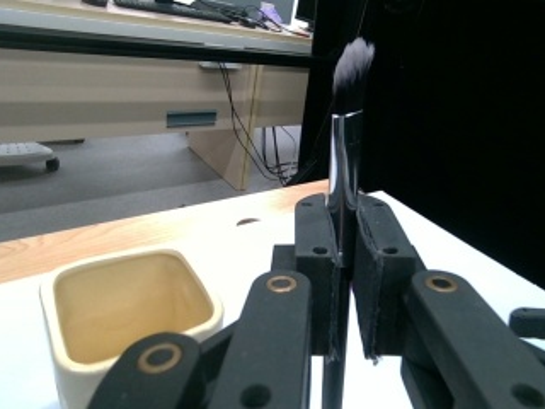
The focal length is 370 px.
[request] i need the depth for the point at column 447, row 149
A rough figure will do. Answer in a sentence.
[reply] The distance between the lens and the point at column 447, row 149 is 4 ft.
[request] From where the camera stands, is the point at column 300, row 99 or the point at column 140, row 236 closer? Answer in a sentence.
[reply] Of the point at column 300, row 99 and the point at column 140, row 236, the lower depth value goes to the point at column 140, row 236.
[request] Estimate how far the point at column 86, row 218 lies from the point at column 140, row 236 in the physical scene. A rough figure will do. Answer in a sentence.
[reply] The vector from the point at column 140, row 236 to the point at column 86, row 218 has a length of 4 ft.
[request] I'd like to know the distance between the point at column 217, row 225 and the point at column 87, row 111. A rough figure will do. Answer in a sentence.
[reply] The direct distance between the point at column 217, row 225 and the point at column 87, row 111 works out to 3 ft.
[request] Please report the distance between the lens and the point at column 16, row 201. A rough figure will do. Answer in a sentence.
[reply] The camera depth at the point at column 16, row 201 is 5 ft.
